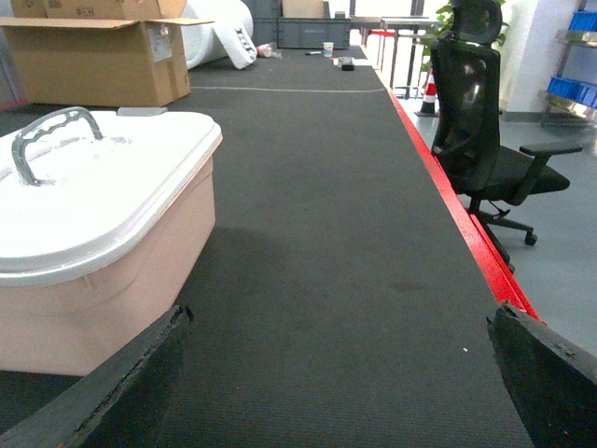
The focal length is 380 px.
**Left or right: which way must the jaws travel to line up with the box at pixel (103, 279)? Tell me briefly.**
Left, that's it.

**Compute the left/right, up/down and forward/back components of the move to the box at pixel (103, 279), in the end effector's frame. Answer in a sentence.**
It's 15.3 cm left, 9.1 cm down and 13.3 cm forward.

